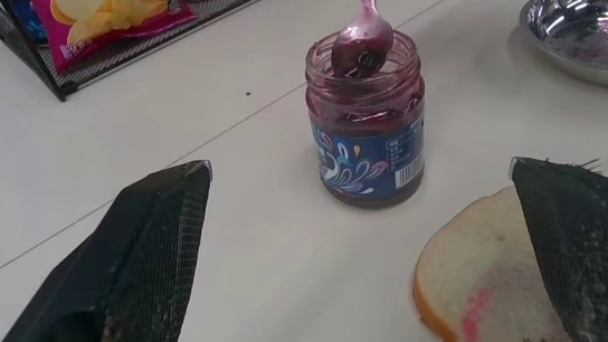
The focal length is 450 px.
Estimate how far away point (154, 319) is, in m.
0.070
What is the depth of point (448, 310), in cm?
17.9
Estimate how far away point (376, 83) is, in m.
0.196
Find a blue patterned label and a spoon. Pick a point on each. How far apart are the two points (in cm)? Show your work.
Blue patterned label: pixel (367, 167), depth ≈ 21.7 cm
Spoon: pixel (362, 46), depth ≈ 20.5 cm
Offset in the image plane ≈ 5.6 cm
Depth offset = 21.7 - 20.5 = 1.2 cm
Total distance = sqrt(offset in the image plane^2 + depth offset^2) = sqrt(5.6^2 + 1.2^2) = 5.7 cm
